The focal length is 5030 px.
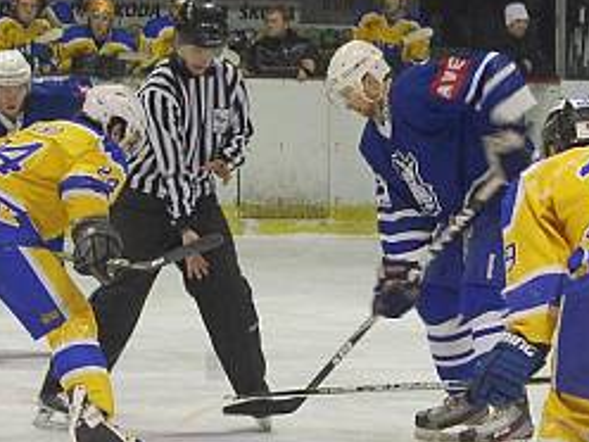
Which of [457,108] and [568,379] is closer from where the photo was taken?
[568,379]

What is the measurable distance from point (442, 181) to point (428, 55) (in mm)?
16800

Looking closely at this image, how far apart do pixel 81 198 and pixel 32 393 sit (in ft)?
12.7

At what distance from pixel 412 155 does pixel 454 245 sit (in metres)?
0.32

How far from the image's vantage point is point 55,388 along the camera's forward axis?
633 inches

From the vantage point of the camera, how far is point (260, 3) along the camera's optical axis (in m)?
33.9

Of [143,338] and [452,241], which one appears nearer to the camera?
[452,241]

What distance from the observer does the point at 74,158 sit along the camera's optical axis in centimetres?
1452

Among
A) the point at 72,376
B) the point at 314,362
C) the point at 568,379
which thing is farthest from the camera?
the point at 314,362

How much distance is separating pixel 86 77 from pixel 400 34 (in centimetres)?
282

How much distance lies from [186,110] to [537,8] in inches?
648

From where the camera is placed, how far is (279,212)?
30890 mm

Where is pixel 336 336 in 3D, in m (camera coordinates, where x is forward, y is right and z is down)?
(21.35, 0.18, 0.49)

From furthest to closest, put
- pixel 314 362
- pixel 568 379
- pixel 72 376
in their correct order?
pixel 314 362
pixel 72 376
pixel 568 379

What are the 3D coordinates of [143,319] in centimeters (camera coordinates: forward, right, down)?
(2272, -68, 44)

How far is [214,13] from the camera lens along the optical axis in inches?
635

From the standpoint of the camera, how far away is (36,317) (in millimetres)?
14402

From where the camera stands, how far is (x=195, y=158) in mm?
16250

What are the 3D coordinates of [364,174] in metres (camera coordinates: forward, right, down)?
(31.31, 0.44, -0.29)

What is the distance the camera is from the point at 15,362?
19867 millimetres

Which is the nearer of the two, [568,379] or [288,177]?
[568,379]

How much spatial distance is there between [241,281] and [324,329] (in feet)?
18.0

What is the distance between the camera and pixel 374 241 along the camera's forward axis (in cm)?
3053
